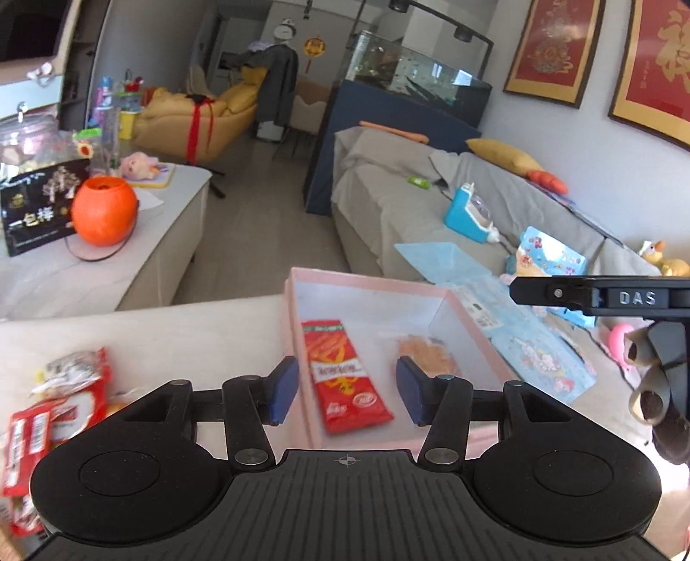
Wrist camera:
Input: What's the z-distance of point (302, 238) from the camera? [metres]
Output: Around 1.712m.
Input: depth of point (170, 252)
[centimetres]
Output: Roughly 71.4cm from the viewpoint.
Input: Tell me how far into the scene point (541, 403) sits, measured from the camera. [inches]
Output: It's about 2.9in away.
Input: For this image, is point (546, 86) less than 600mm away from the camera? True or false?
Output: false
